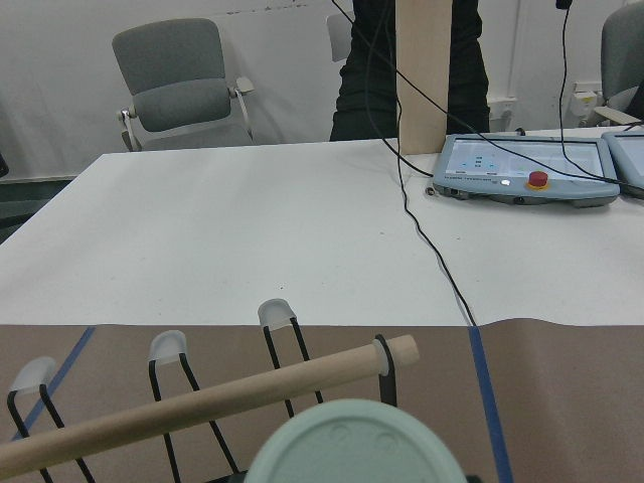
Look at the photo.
The z-distance from the camera to point (418, 413) is 38.4 cm.
The distance between the lens and point (364, 132) is 119.6 cm.
Of point (177, 25) and point (342, 406), the camera is closer to point (342, 406).
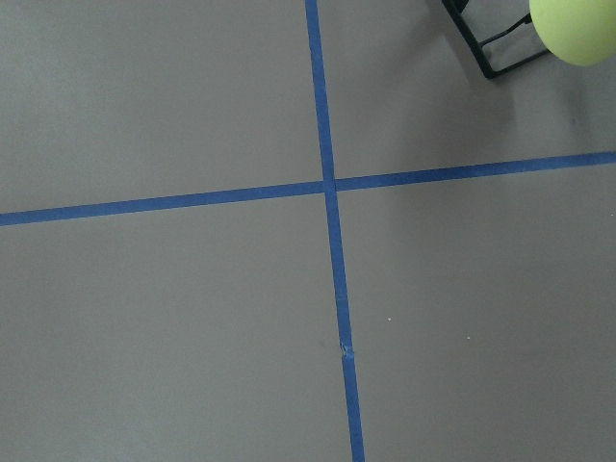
The z-distance from the camera to point (23, 195) is 37.0 cm.
The distance between the lens and point (18, 54) is 37.3 cm.
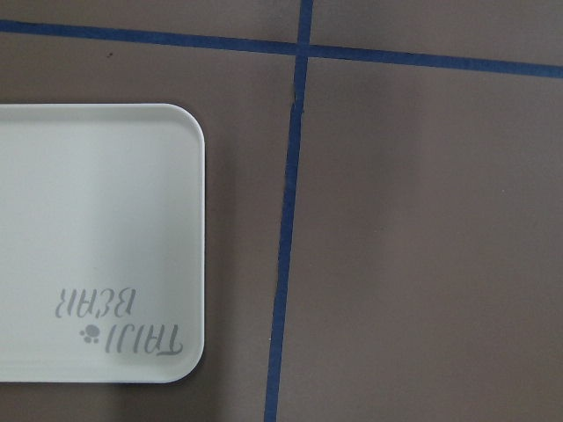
The z-distance from the camera to point (273, 141) is 34.2 cm.
The distance between the lens and point (360, 272) is 34.2 cm.
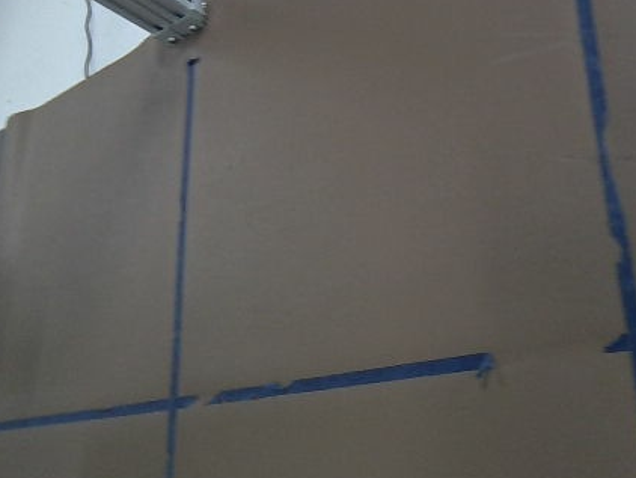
The z-distance from the camera to point (196, 335) is 61.5 cm.
The distance between the lens and point (594, 154) is 41.4 cm.
